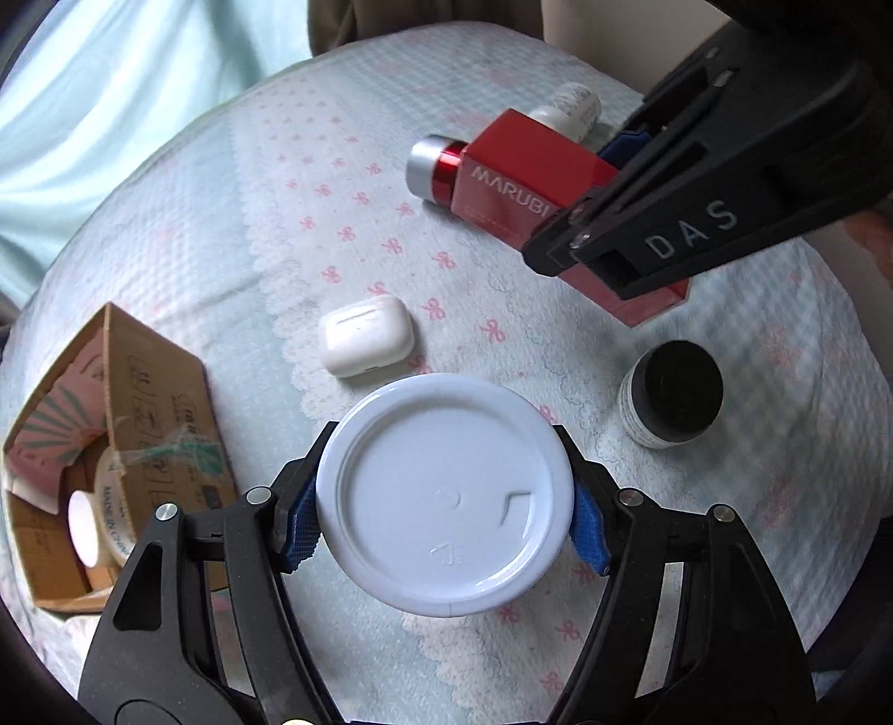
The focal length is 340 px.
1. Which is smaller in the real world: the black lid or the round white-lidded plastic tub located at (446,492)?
The black lid.
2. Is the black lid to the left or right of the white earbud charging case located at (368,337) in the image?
Right.
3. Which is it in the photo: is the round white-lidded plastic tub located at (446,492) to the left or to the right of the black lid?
Left.
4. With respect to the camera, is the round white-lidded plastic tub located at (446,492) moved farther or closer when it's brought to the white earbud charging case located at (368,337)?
Farther.
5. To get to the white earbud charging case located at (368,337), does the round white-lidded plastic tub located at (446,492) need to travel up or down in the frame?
Up.
